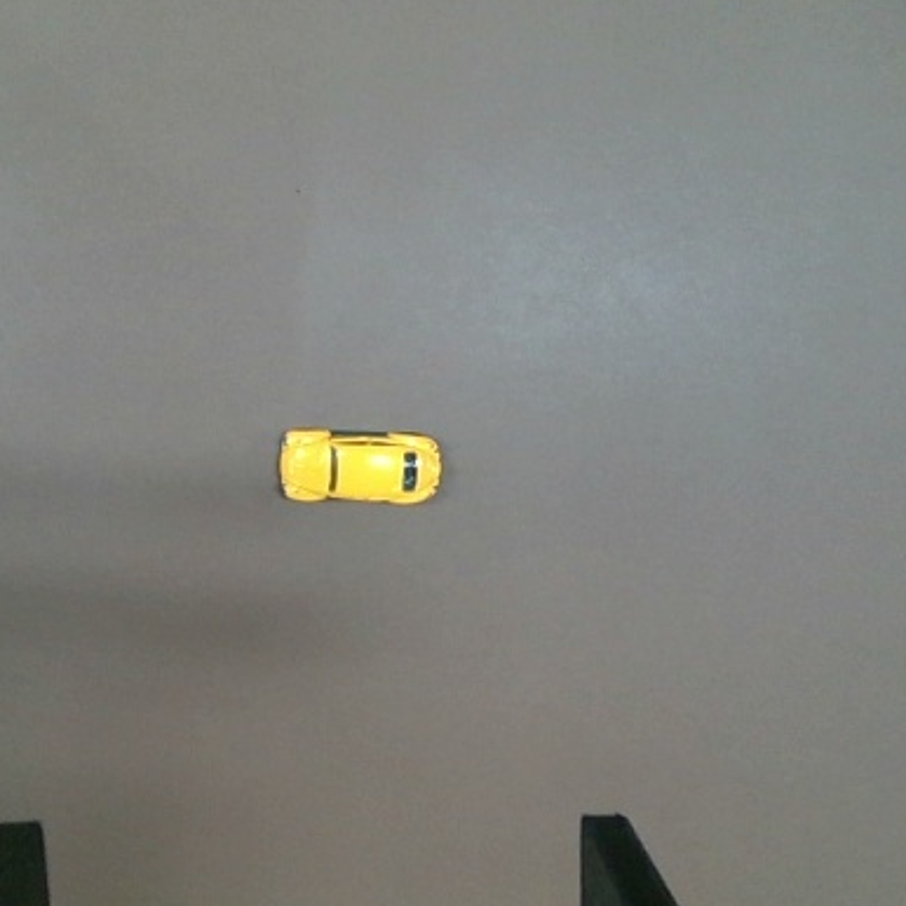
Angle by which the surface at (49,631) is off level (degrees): 0
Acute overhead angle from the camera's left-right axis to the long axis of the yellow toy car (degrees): 3
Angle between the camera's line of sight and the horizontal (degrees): 84
